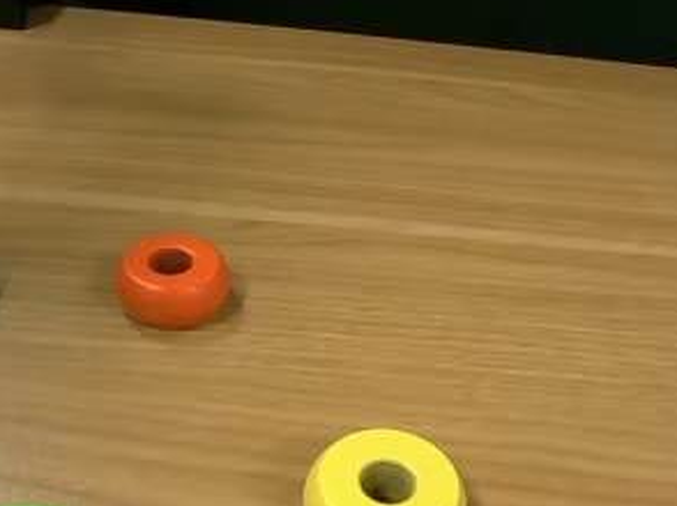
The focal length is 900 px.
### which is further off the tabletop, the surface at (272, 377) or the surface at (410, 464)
The surface at (410, 464).

